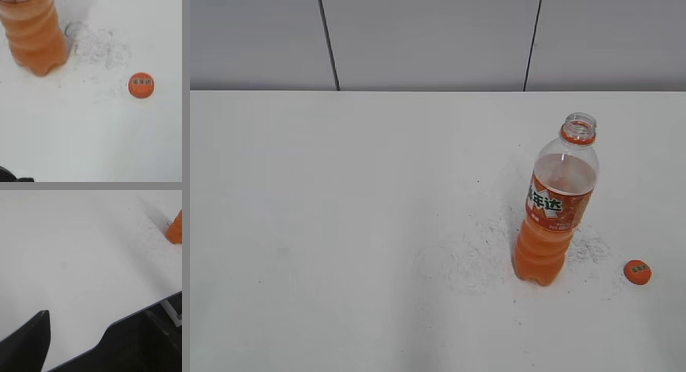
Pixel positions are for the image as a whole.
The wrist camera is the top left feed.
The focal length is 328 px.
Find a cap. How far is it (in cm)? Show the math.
Pixel: (142, 86)
Opposite edges: (128, 85), (154, 85)
Span in pixels = 154 - 128 = 26 px
Physical span ~ 2.9 cm
Distance from the camera = focal length * physical span / span in pixels = 328 * 2.9 / 26 = 36.6 cm
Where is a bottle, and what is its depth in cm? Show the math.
Pixel: (35, 36)
Opposite edges: (6, 34), (57, 13)
Span in pixels = sqrt((57 - 6)**2 + (34 - 13)**2) = 55 px
Physical span ~ 5.4 cm
Distance from the camera = focal length * physical span / span in pixels = 328 * 5.4 / 55 = 32.2 cm
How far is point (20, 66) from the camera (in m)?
0.386
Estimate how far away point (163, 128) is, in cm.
35.7
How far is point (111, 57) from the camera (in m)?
0.395
